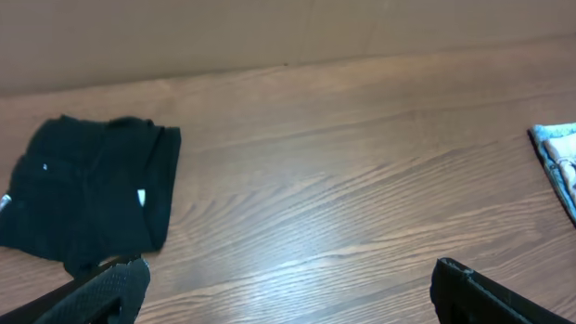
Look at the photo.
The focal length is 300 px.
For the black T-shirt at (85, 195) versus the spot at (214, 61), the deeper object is the spot at (214, 61).
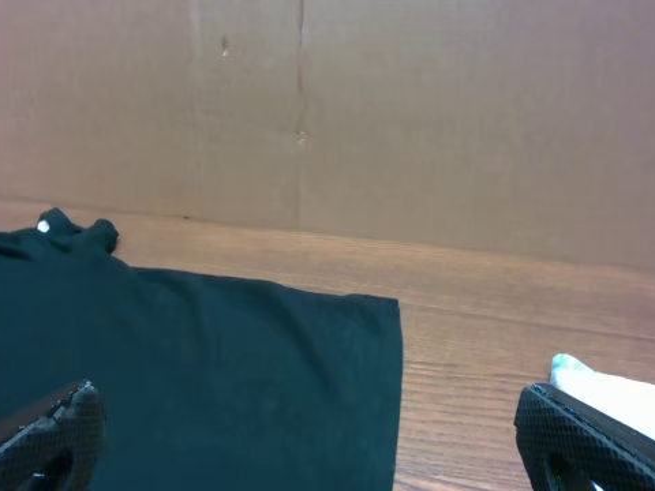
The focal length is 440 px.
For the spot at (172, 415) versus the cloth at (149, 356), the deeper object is the cloth at (149, 356).
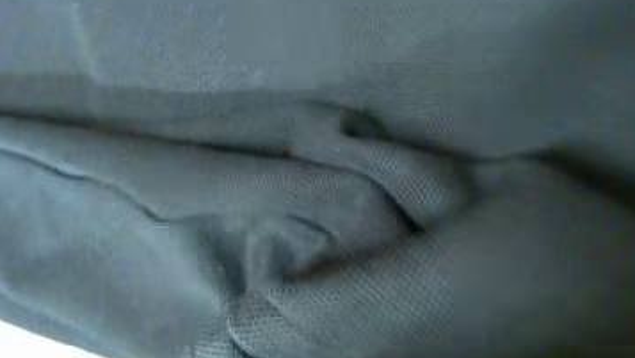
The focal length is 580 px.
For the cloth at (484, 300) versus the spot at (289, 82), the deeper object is the spot at (289, 82).
